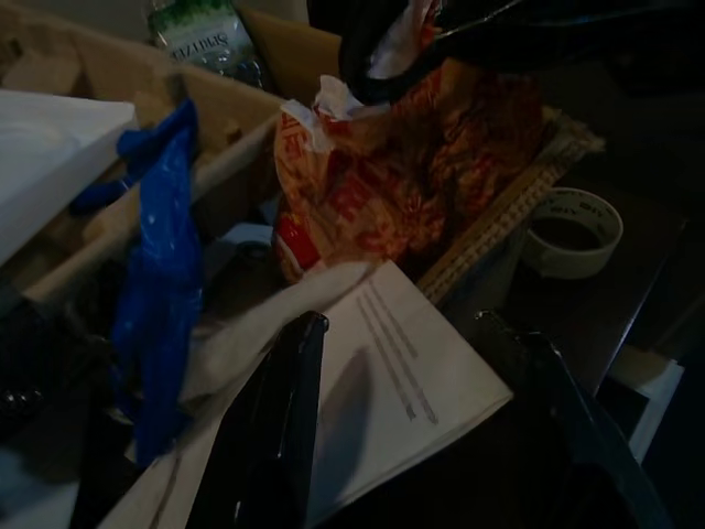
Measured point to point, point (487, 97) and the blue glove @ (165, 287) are 15.0 cm apart.
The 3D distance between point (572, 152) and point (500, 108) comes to 4.9 cm.
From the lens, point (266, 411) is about 7.4 cm away.
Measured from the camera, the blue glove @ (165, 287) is 14.9 cm away.
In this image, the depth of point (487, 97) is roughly 19.2 cm.
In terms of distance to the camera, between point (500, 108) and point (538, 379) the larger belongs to point (500, 108).
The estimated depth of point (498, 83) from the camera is 19.1 cm.
